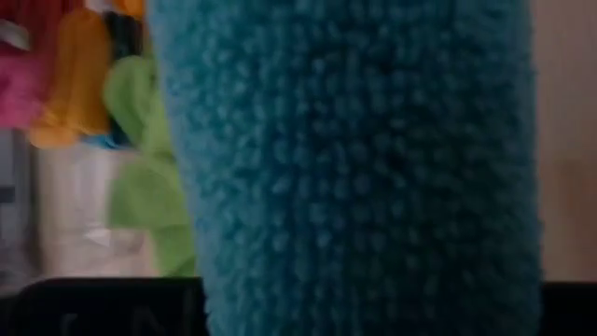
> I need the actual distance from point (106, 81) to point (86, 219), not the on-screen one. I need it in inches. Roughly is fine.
It comes to 8in.
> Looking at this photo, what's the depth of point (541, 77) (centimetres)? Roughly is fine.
About 11cm.
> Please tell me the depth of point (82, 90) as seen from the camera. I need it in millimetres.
The depth is 233mm.
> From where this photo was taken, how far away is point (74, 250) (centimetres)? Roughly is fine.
36cm from the camera.
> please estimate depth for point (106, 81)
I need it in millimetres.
Around 225mm.
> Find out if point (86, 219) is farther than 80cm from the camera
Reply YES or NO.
NO
